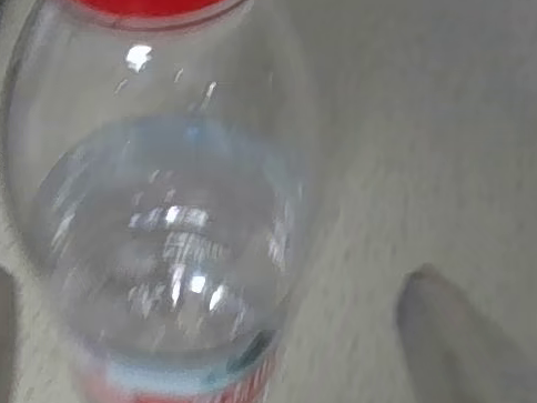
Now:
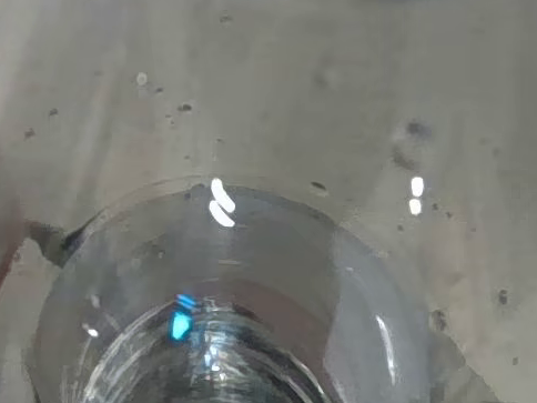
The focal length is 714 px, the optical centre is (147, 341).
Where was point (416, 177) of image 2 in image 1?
out of view
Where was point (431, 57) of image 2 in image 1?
out of view
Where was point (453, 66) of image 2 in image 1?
out of view
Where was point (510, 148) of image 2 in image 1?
out of view
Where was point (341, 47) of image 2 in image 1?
out of view
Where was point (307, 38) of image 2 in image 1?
out of view
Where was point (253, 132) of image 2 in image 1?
out of view
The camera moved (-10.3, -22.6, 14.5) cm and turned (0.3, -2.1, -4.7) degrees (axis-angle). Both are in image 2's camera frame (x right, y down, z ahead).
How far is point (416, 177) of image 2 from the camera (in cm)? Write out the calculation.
Same point in image 1: out of view, so can't triangulate
Depth ≈ 25.5 cm
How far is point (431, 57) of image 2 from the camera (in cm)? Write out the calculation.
Same point in image 1: out of view, so can't triangulate
Depth ≈ 27.0 cm
